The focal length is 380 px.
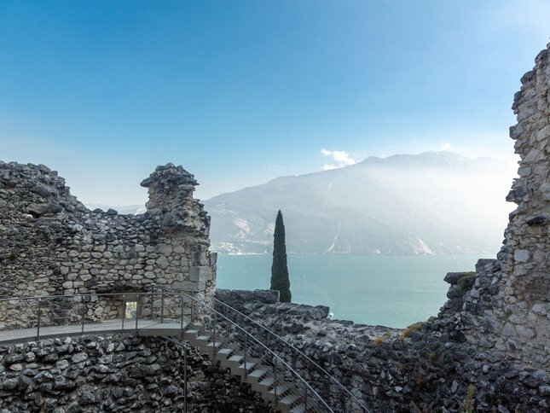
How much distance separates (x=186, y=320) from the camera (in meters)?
12.3

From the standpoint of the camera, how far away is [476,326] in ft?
27.0

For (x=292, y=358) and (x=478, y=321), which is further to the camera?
(x=292, y=358)

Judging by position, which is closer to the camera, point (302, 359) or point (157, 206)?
point (302, 359)

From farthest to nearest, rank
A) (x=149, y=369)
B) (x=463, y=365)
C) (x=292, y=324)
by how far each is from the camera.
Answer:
(x=292, y=324) > (x=149, y=369) > (x=463, y=365)

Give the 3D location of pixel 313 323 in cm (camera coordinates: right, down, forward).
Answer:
(118, 361, 1184)

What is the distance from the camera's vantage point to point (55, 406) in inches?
332

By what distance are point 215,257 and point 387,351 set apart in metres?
6.52

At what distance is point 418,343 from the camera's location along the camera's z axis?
8.95m

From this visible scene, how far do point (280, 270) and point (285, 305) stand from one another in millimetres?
6680

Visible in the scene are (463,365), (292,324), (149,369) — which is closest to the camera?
(463,365)

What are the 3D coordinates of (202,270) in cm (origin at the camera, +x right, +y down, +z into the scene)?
(-239, 212, 1270)

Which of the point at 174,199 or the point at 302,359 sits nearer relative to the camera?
the point at 302,359

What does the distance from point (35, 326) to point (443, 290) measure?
262 feet

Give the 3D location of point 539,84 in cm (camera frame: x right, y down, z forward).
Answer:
(520, -241, 757)

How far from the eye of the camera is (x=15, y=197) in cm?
1117

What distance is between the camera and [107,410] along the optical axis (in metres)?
9.07

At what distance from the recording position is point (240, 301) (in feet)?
45.1

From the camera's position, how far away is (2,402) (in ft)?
26.1

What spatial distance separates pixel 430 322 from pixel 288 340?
4.13 metres

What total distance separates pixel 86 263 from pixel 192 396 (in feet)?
16.6

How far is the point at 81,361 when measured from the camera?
8922mm

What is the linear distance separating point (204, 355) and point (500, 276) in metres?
8.12
